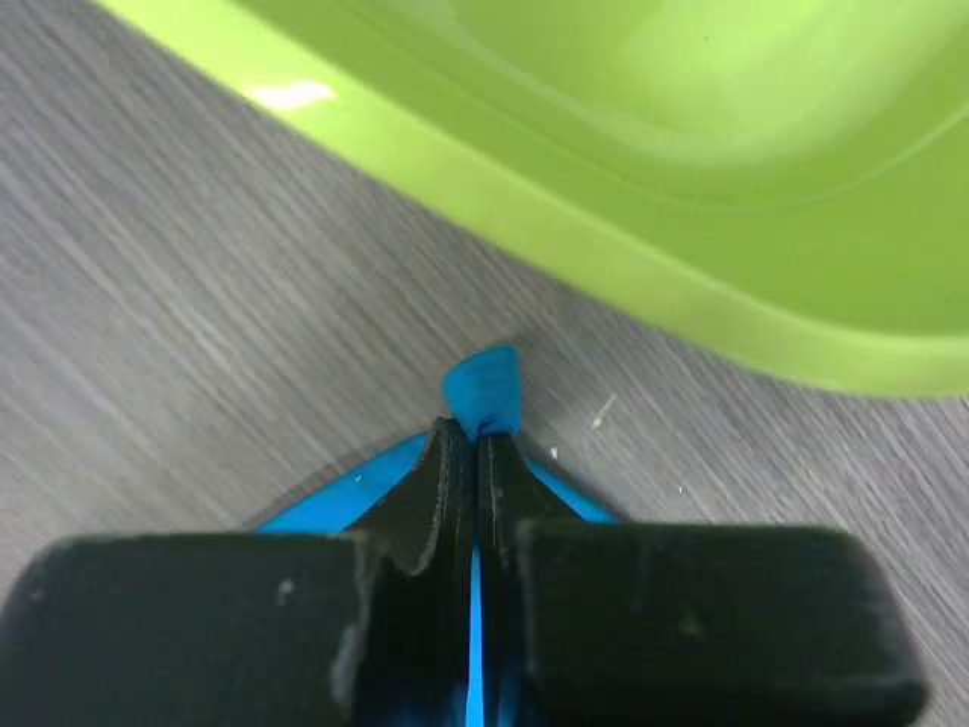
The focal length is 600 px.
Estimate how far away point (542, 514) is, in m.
0.09
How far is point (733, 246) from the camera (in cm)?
9.9
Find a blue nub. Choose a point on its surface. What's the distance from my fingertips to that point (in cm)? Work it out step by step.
Where the fingertips would meet: pixel (472, 439), depth ≈ 14.9 cm
Blue nub: pixel (482, 390), depth ≈ 14.8 cm
Ahead = object depth - fingertip depth = 14.8 - 14.9 = -0.1 cm
Right of the fingertips ≈ 0.2 cm
Down from the fingertips ≈ -1.2 cm
Distance = √(ahead² + right² + down²) = √((-0.1)² + 0.2² + (-1.2)²) = 1.2 cm
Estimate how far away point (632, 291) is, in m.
0.07
